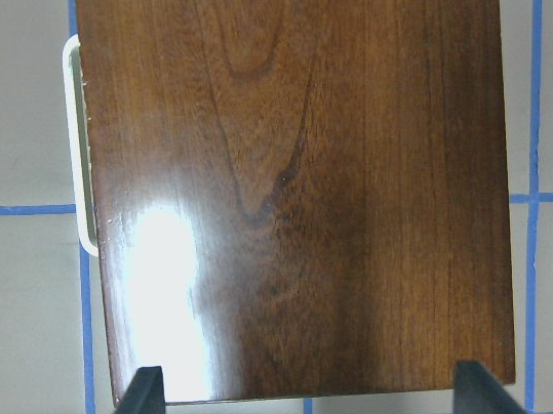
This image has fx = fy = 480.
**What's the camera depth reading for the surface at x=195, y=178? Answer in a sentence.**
By my estimate, the surface at x=195, y=178 is 29.7 cm from the camera.

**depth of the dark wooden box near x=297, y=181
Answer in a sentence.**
The distance from the camera to the dark wooden box near x=297, y=181 comes out to 29.8 cm.

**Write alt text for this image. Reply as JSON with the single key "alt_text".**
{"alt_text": "A glossy dark brown wood-grain panel on a pale surface marked with blue lines, with a white-rimmed object partly hidden at its left edge."}

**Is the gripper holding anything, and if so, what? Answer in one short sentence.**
The gripper does not appear to be holding anything.

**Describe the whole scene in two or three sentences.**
A shiny, dark brown rectangular surface with wood grain fills most of the view, with a bright reflection toward its lower left. It sits over a light grey surface crossed by blue lines, and a white-rimmed object peeks out along its left side. Dark gripper tips show at the bottom corners.

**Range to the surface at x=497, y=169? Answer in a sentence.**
The depth of the surface at x=497, y=169 is 29.7 cm.

